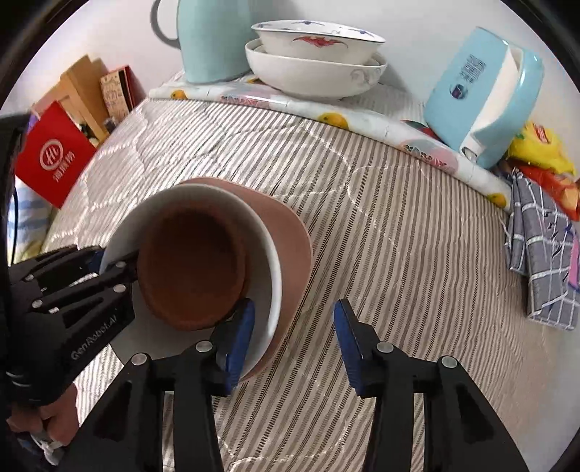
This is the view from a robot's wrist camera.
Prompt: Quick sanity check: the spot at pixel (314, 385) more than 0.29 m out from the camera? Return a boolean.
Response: false

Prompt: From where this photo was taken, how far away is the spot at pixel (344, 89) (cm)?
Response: approximately 21.1 cm

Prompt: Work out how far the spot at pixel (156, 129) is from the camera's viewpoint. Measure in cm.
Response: approximately 25.1 cm

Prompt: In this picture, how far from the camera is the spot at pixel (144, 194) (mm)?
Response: approximately 212 mm

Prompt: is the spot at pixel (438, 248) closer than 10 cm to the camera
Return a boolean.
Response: false

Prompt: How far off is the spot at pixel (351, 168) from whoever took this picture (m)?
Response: approximately 0.225 m

